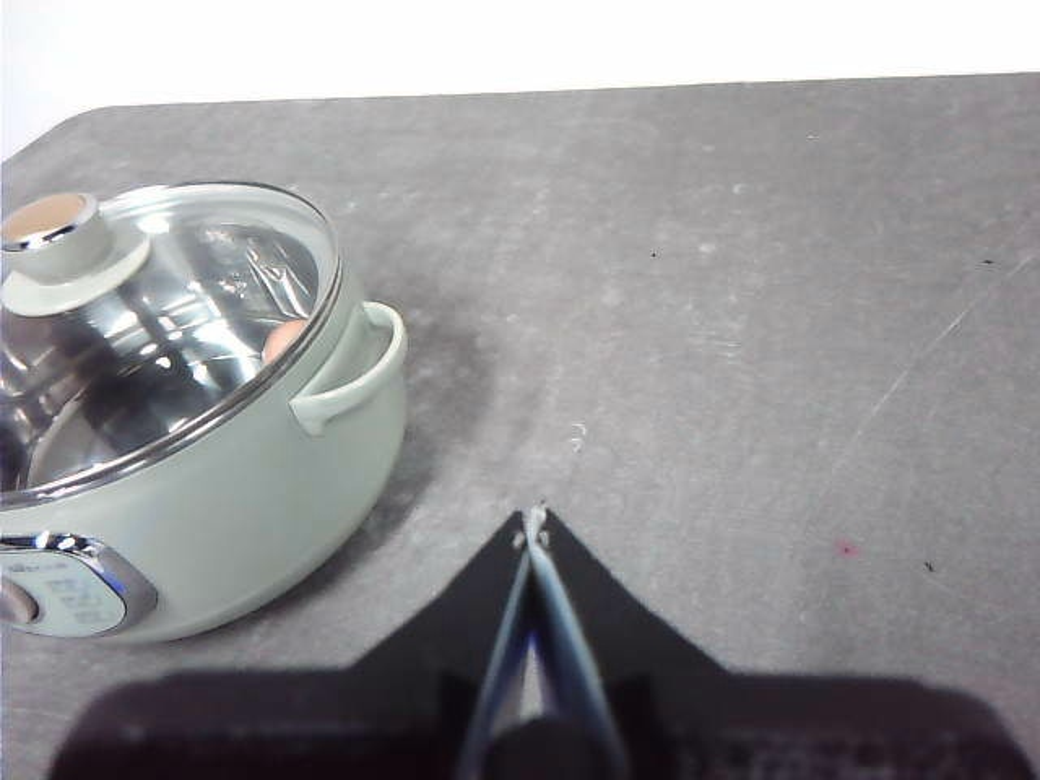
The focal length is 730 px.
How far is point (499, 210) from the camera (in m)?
0.63
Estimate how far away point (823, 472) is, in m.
0.40
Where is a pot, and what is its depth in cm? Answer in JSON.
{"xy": [246, 506], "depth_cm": 32.7}
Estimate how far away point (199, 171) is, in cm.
77.2
